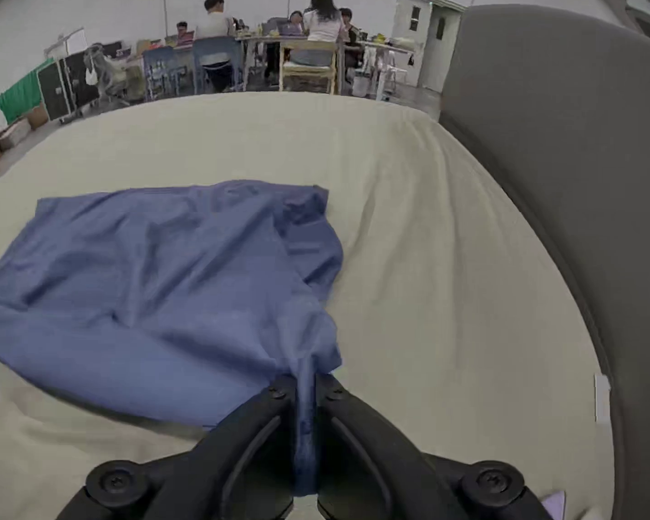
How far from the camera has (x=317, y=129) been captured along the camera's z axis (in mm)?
606

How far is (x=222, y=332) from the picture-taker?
157mm

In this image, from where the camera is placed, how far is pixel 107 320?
15.9 centimetres

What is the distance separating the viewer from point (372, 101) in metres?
0.914

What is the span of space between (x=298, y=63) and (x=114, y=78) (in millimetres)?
2576

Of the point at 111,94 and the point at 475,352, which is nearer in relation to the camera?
the point at 475,352

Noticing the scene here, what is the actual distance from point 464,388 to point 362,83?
11.745 ft

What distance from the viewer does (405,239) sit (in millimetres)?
357

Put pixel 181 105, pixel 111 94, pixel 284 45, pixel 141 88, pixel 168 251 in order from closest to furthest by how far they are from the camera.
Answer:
pixel 168 251 < pixel 181 105 < pixel 284 45 < pixel 111 94 < pixel 141 88

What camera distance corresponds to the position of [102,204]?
11.86 inches

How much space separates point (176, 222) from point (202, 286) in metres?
0.132

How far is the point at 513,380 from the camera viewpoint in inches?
8.99

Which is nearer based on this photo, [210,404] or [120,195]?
[210,404]

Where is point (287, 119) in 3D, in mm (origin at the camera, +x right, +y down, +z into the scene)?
(-97, -390, 646)

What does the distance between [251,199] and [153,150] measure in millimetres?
402

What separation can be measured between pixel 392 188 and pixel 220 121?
1.711ft

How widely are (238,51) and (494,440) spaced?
3.157 m

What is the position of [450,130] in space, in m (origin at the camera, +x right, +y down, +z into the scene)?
(0.465, -0.470, 0.807)

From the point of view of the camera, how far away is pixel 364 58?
3055mm

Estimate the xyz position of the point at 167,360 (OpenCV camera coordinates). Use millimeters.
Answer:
(-105, 67, 143)

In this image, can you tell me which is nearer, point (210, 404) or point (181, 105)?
point (210, 404)

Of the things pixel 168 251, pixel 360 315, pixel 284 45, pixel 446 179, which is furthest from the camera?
pixel 284 45

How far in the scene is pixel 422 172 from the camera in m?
0.501
